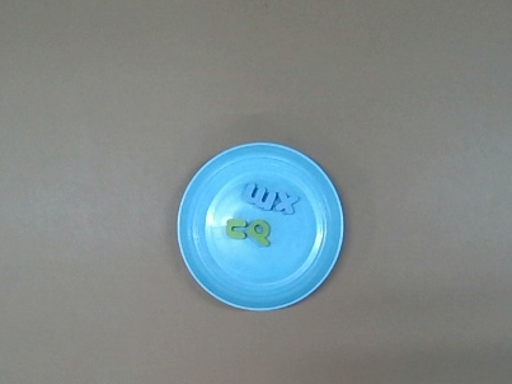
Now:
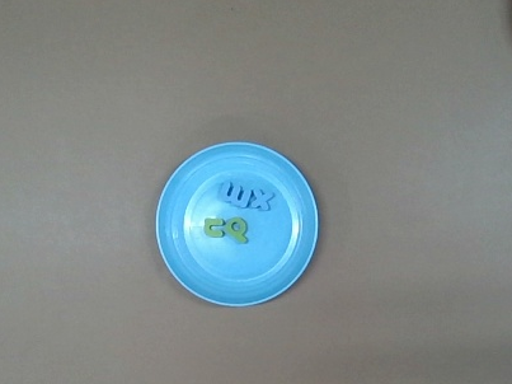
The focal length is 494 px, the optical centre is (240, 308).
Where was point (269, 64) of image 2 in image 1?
[301, 64]
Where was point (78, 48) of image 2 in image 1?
[104, 38]
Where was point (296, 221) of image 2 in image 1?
[320, 227]
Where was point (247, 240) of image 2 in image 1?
[269, 244]
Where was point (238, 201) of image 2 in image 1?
[262, 203]
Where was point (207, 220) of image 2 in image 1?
[230, 221]
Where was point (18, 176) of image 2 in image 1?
[36, 166]
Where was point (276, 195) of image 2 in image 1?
[301, 198]
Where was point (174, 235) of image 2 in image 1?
[195, 235]
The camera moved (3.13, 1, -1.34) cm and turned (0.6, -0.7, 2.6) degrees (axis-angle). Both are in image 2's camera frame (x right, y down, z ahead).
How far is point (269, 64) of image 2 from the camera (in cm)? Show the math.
Match in image 1: (301, 64)
Lens distortion: small
Corrected for the turn = (301, 64) rotated by (-0.6, 0.7, -2.6) degrees = (296, 67)
Shift in x = 296 - 269 = 27 px
Pixels from centre = 296 - 240 = 56 px
Depth = (focal length × move right - pixels from centre × move ahead) / shift = (494 × 3.13 - 56 × (-1.34)) / 27 = (1546.22 - (-75.04)) / 27 = 1621.26 / 27 = 60.0 cm
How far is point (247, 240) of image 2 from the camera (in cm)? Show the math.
Match in image 1: (269, 244)
Lens distortion: small
Corrected for the turn = (269, 244) rotated by (-0.6, 0.7, -2.6) degrees = (272, 248)
Shift in x = 272 - 247 = 25 px
Pixels from centre = 272 - 240 = 32 px
Depth = (focal length × move right - pixels from centre × move ahead) / shift = (494 × 3.13 - 32 × (-1.34)) / 25 = (1546.22 - (-42.88)) / 25 = 1589.1 / 25 = 63.6 cm
